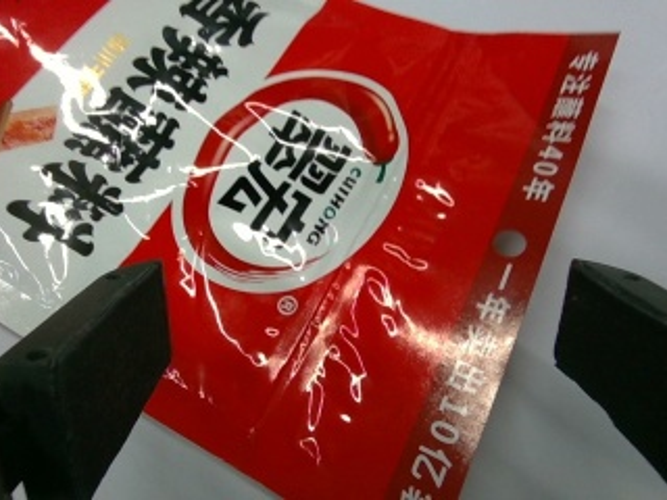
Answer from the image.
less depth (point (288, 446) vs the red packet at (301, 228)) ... point (288, 446)
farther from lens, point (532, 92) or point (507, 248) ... point (532, 92)
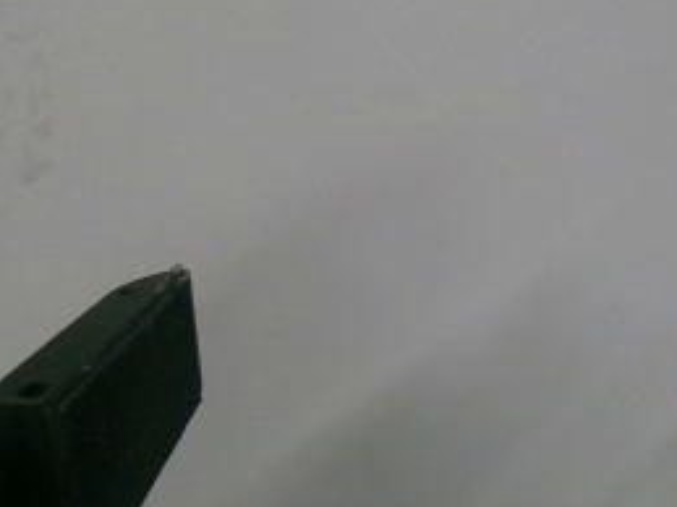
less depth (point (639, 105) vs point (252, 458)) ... point (252, 458)
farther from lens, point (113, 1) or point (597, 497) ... point (113, 1)
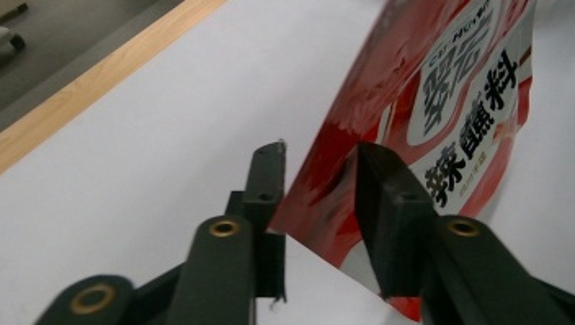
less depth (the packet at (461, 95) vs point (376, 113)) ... point (376, 113)
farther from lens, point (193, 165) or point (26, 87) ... point (26, 87)
